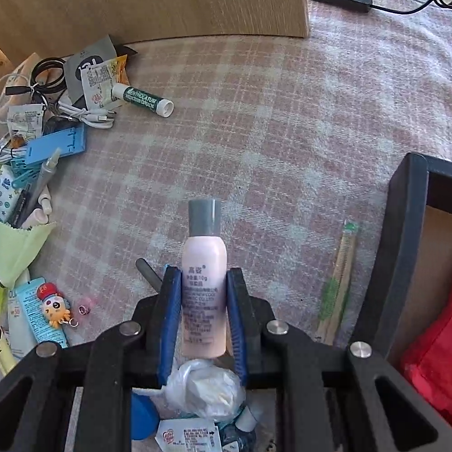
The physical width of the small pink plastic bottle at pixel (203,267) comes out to 1.8 cm.
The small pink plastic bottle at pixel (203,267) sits 11.1 cm from the camera.
